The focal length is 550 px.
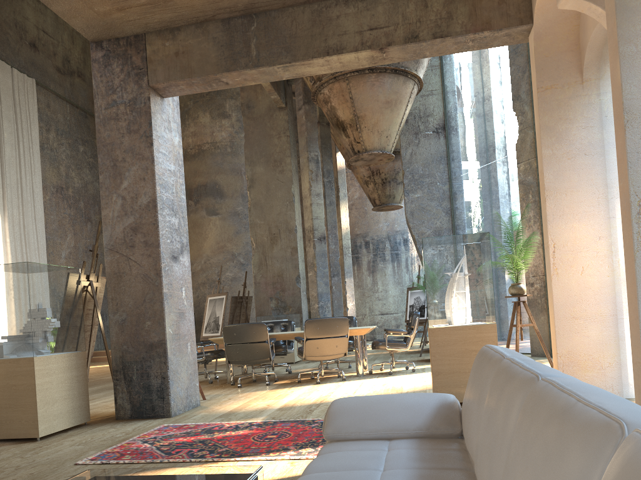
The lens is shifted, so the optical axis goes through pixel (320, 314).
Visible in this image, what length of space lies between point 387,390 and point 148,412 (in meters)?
2.60

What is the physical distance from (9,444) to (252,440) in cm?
224

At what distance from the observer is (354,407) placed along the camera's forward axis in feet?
7.72

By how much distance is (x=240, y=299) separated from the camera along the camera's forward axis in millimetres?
12853

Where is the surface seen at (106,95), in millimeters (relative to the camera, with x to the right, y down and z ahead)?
(-2172, -2216, 5574)

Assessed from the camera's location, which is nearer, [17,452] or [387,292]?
[17,452]

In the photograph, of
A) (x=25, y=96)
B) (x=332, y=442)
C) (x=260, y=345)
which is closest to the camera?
(x=332, y=442)

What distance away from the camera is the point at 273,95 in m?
11.7

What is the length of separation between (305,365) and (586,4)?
7.59 metres

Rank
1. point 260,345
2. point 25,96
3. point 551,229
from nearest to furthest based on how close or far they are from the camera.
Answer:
point 551,229
point 260,345
point 25,96

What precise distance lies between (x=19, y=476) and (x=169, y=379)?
203 cm

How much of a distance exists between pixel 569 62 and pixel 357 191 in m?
13.9

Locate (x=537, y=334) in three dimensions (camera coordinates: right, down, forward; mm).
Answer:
(2192, 200, 5560)

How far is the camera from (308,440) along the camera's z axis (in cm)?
395

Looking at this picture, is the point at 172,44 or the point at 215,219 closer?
the point at 172,44

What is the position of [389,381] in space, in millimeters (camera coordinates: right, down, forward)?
(888, 873, 7126)

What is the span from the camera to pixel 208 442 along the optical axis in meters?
4.13

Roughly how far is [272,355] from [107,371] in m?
6.65

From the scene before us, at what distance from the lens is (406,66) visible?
29.9 ft

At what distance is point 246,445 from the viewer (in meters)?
3.93

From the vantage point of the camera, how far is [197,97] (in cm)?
1960

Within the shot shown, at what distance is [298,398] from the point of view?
20.3 ft

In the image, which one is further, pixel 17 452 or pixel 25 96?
pixel 25 96
